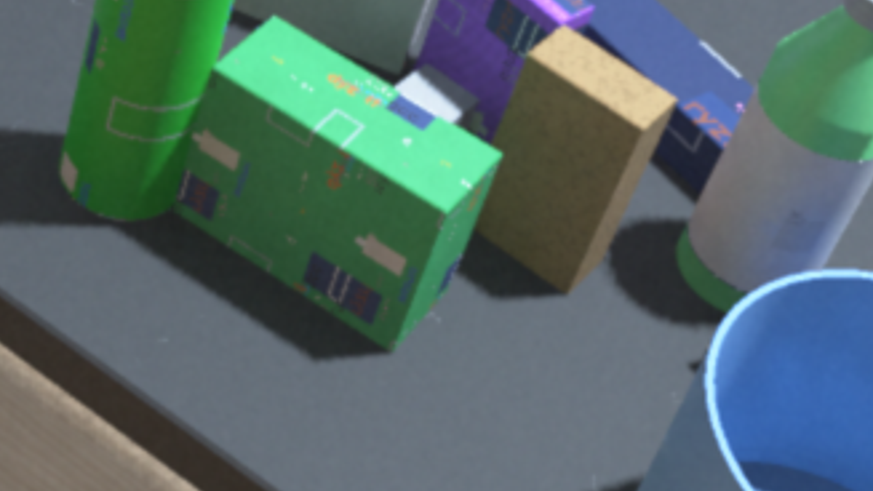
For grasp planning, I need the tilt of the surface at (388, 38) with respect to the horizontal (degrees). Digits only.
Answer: 90
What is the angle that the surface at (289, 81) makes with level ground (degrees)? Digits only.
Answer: 0
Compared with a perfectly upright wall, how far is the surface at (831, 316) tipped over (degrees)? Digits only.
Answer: 1
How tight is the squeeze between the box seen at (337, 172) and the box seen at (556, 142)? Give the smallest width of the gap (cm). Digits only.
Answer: 4.1
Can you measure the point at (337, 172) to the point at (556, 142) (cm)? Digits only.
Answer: 10.3
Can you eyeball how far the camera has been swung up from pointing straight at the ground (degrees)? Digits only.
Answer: 46
